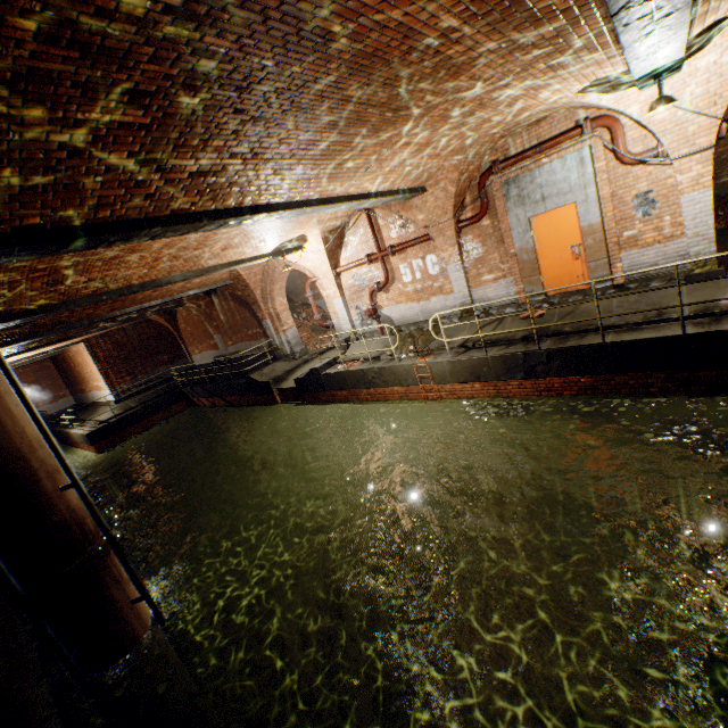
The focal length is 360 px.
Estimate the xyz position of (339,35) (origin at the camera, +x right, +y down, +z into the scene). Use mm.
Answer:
(-191, -2559, 2838)

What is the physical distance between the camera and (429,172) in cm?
852

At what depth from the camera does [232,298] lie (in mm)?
18688

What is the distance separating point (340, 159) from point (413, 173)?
9.87 feet

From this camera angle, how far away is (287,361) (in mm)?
17422

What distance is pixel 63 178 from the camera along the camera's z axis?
125 inches

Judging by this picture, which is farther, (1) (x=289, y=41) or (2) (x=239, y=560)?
(2) (x=239, y=560)

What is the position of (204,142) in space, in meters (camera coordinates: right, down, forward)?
(-1.61, -2.23, 3.67)

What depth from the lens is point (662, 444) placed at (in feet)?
25.0

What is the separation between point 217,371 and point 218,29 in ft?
67.9

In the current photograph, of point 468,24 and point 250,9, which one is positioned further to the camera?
point 468,24

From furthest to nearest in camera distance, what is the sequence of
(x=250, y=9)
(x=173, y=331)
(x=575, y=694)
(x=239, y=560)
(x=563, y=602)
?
1. (x=173, y=331)
2. (x=239, y=560)
3. (x=563, y=602)
4. (x=575, y=694)
5. (x=250, y=9)

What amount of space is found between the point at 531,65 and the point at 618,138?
15.4 feet

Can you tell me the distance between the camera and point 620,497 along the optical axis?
28.2 feet

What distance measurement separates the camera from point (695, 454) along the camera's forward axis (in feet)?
24.1

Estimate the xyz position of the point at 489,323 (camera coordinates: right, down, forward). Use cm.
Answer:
(369, -118, 1067)

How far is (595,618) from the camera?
747cm

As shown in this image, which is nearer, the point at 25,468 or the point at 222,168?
the point at 222,168

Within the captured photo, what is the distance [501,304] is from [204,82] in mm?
9463

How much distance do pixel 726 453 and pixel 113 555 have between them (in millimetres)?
11165

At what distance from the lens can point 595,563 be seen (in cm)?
831

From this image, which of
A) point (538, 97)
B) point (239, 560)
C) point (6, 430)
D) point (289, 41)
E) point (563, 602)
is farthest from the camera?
point (239, 560)

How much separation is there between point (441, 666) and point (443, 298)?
9.44m
